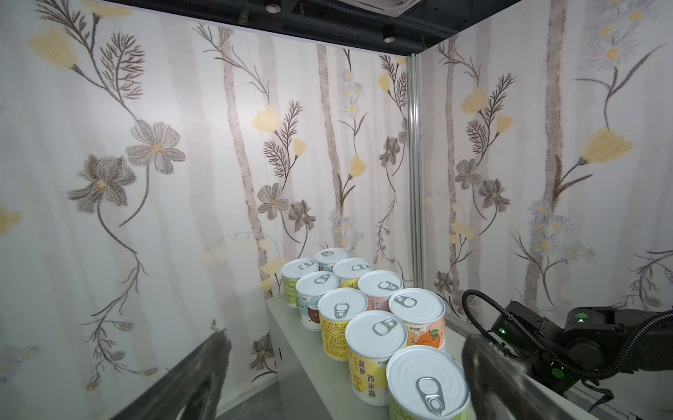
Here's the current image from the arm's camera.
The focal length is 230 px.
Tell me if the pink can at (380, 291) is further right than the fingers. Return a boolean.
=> true
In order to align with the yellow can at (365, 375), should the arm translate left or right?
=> right
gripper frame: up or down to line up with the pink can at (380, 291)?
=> down
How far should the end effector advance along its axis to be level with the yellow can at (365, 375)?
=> 9.3 cm
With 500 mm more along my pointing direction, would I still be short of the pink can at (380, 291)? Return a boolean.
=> false
